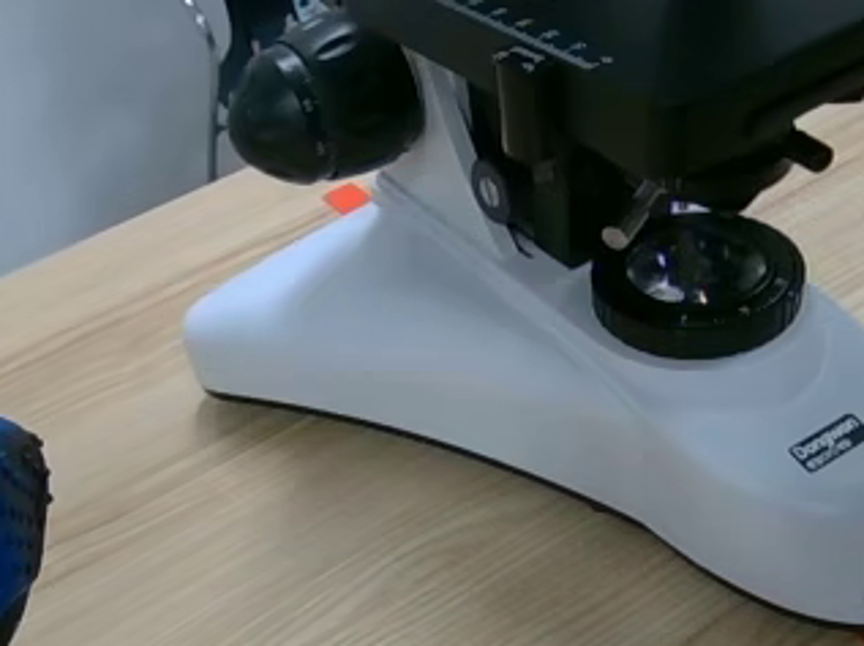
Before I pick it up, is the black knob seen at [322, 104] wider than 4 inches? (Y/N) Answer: N
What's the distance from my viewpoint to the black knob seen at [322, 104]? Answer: 13.7 inches
